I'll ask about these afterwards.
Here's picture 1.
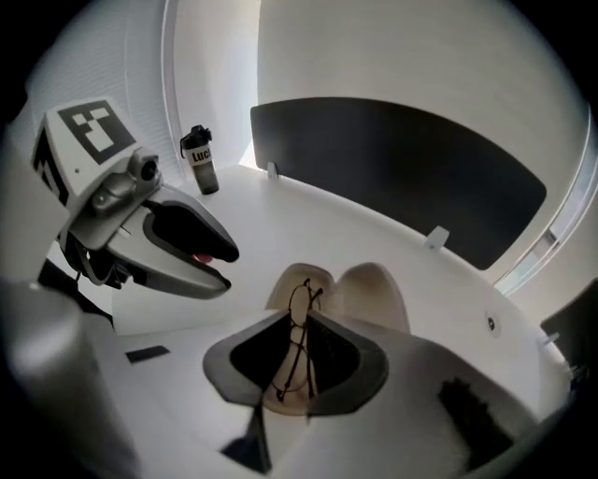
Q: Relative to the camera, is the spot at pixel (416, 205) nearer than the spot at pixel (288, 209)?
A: yes
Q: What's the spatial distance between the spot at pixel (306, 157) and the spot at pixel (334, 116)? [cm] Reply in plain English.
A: Straight line: 13.4 cm.
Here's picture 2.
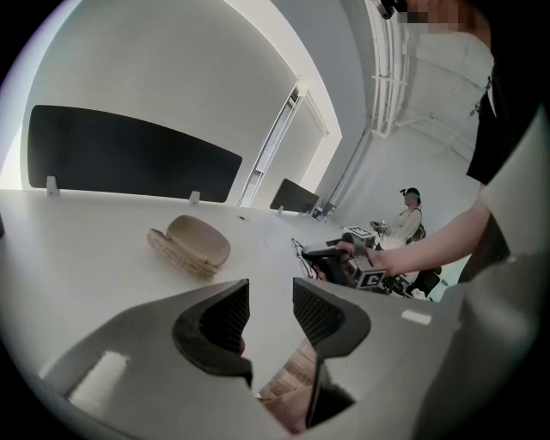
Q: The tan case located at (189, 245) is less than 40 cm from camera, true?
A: yes
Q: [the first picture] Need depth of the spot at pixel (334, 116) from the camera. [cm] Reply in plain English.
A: Looks like 24.9 cm.
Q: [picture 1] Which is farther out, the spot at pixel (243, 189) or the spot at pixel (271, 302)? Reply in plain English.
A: The spot at pixel (243, 189) is further.
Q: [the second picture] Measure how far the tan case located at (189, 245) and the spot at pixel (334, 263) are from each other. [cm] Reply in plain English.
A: The distance is about 34.5 cm.
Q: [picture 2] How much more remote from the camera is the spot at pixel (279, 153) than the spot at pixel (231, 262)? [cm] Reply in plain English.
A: It's 71.7 cm deeper.
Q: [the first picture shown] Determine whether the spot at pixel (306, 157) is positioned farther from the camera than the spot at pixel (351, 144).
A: yes
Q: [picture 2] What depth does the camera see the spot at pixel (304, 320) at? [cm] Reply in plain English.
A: I'd estimate 8.4 cm.
